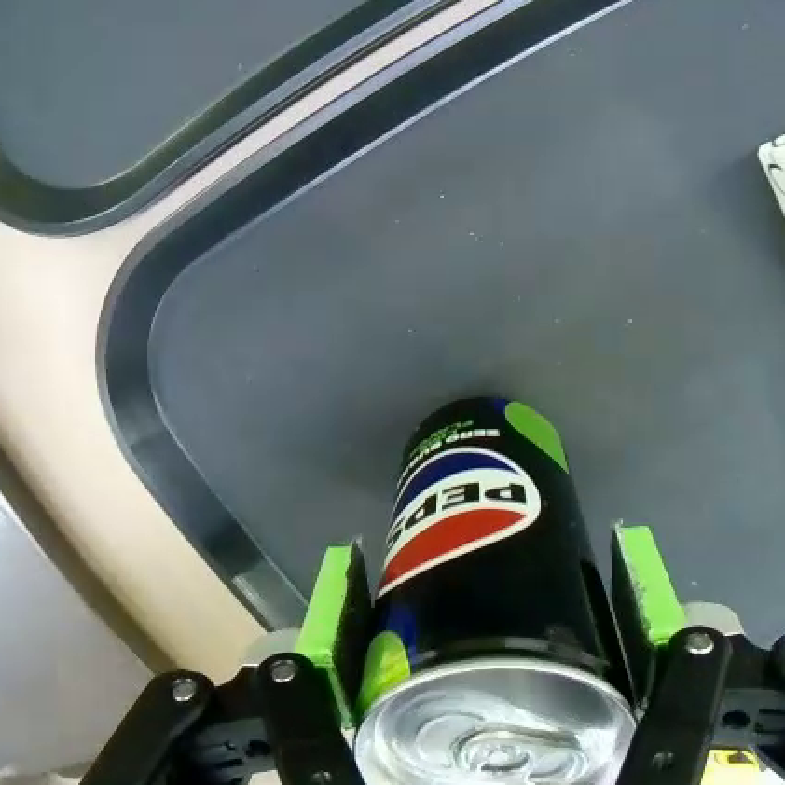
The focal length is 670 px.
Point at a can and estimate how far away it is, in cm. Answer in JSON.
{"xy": [495, 688], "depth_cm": 9.9}
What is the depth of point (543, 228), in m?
0.191
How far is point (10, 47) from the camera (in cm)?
16.0
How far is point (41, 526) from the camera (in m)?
0.223
